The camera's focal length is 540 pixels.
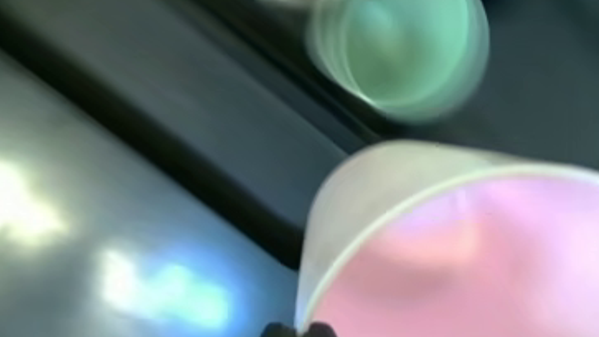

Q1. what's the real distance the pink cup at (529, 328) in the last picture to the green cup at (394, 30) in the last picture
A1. 230 mm

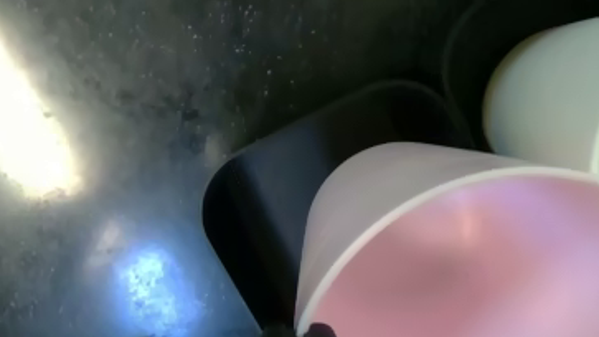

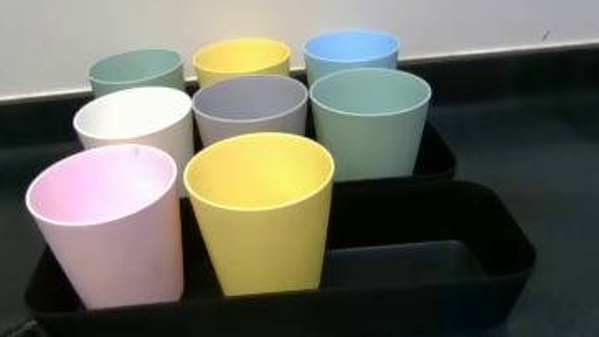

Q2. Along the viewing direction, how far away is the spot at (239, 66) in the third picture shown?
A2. 428 mm

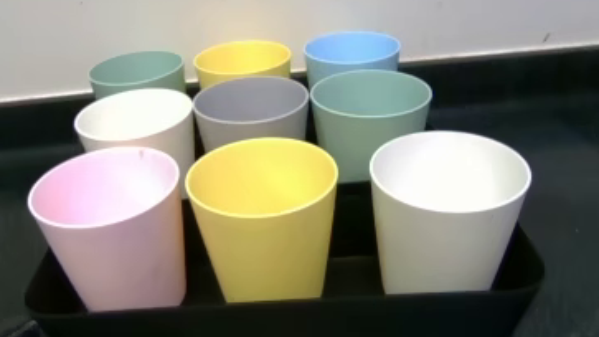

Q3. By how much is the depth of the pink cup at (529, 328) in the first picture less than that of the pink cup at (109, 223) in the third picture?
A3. 103 mm

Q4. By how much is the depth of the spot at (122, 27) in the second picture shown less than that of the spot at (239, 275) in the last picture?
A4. 73 mm

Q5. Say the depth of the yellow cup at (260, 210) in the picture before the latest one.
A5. 241 mm

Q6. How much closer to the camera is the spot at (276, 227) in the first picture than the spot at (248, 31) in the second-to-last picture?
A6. 113 mm

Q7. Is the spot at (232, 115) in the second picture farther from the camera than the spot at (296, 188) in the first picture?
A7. no

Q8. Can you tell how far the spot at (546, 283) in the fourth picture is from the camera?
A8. 314 mm

